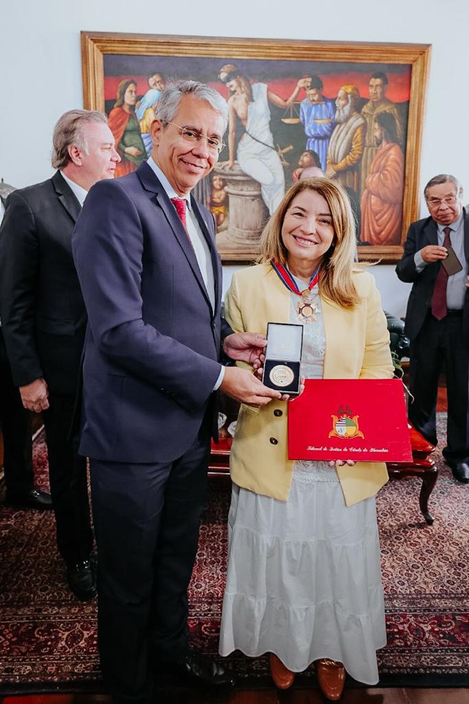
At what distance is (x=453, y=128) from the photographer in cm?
500

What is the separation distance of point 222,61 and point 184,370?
417 cm

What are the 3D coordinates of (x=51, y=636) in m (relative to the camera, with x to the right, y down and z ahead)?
(-0.74, 1.16, 2.13)

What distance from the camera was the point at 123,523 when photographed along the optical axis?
1539 millimetres

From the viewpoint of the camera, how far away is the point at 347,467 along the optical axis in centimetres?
170

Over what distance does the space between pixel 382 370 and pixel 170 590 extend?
1035 mm

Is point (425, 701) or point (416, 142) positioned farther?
point (416, 142)

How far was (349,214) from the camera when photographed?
1.66m

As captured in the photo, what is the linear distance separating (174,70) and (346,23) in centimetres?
161

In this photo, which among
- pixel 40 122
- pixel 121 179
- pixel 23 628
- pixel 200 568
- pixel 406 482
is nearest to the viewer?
pixel 121 179

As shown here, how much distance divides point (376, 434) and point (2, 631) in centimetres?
175

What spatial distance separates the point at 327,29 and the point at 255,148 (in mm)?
1203

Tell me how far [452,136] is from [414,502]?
3584 mm

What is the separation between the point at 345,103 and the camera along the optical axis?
480cm

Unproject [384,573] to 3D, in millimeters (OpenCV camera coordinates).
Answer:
(737, 1091, 2582)

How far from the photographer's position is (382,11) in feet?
15.4

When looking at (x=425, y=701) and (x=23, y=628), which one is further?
(x=23, y=628)

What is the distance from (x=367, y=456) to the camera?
63.3 inches

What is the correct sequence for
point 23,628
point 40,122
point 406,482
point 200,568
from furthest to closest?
1. point 40,122
2. point 406,482
3. point 200,568
4. point 23,628

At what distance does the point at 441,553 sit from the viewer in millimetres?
2766

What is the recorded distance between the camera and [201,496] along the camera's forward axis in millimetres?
1779

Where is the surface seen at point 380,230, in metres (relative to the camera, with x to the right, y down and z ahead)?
(1.40, -1.17, 5.04)

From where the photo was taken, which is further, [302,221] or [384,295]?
[384,295]
